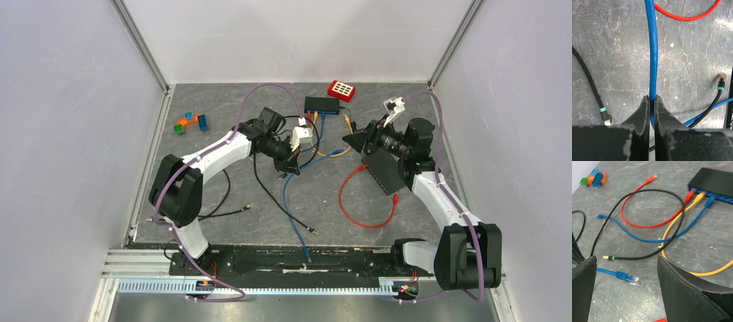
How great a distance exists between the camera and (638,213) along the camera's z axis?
1.534ft

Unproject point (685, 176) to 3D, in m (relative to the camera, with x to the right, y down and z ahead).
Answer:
(0.099, -0.200, 0.467)

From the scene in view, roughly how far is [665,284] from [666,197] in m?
0.379

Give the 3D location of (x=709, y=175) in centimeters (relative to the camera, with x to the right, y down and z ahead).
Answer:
(14.4, -16.8, 39.9)

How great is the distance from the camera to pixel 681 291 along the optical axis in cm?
8.6

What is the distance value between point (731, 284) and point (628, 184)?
46.1 centimetres

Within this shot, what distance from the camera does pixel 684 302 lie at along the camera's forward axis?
8.2 centimetres

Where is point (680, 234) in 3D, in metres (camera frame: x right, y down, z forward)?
(0.067, -0.018, 0.376)

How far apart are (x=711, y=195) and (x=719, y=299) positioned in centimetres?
38.2

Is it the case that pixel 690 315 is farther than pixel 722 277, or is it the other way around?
pixel 722 277

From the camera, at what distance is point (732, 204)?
1.214 feet

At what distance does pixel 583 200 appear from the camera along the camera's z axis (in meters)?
0.631

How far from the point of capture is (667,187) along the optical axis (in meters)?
0.474

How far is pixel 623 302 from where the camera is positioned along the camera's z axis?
350 mm

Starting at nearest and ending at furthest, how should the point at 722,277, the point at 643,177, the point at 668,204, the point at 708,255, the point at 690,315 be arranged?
the point at 690,315, the point at 722,277, the point at 708,255, the point at 668,204, the point at 643,177

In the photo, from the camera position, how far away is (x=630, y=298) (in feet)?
1.147

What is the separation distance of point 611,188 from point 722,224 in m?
0.448

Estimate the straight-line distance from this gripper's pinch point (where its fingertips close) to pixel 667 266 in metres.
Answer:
0.050

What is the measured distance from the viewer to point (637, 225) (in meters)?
0.445

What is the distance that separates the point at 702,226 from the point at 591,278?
315mm

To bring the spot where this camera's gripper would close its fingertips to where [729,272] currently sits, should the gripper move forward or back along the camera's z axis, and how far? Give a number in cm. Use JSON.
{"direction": "forward", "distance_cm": 16.3}

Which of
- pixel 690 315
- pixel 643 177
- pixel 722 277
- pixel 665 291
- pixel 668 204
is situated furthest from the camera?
pixel 643 177

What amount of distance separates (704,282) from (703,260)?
260 mm

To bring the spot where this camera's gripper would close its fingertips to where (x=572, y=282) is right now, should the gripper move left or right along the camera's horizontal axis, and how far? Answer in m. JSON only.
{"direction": "left", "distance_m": 0.020}

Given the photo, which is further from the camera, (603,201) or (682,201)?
(603,201)

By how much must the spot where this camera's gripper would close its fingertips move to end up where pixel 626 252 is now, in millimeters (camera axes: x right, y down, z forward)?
(-49, 15, 268)
